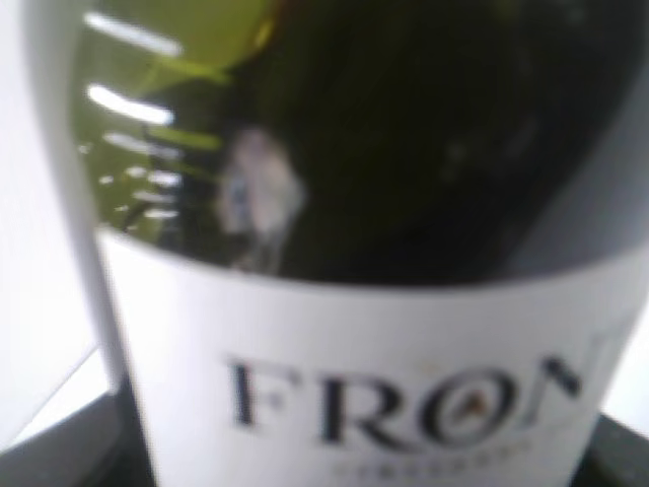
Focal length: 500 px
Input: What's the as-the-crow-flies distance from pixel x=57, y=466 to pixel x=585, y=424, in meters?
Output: The distance is about 0.069 m.
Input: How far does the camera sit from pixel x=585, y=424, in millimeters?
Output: About 67 mm.
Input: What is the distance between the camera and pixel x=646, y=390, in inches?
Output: Roughly 6.0 in.
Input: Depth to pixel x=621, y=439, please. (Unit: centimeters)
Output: Pixel x=621, y=439 sits about 7.2 cm away.
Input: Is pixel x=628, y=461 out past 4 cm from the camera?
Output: Yes
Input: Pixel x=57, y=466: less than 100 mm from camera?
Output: Yes
